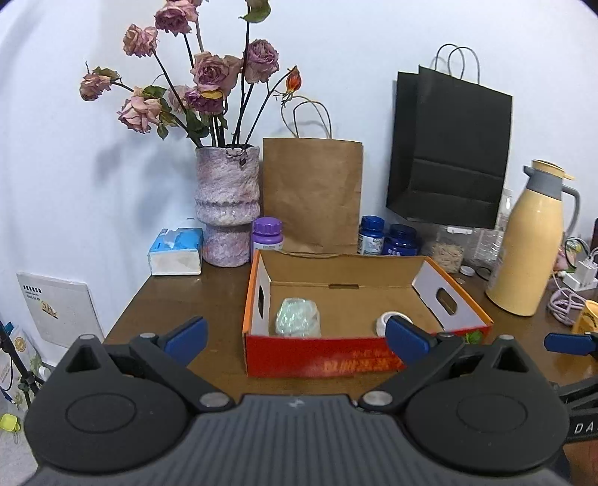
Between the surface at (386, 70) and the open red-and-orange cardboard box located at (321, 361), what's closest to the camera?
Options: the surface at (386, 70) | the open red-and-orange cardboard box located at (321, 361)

the open red-and-orange cardboard box located at (321, 361)

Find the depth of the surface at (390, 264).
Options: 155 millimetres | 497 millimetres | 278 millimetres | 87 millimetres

497 millimetres

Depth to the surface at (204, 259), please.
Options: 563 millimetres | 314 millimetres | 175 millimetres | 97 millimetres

563 millimetres

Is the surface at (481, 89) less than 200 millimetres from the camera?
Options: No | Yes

No

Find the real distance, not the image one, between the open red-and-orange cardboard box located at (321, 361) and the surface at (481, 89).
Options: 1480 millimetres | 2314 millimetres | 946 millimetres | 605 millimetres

605 millimetres

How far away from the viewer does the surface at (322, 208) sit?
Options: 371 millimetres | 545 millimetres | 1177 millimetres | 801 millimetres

545 millimetres

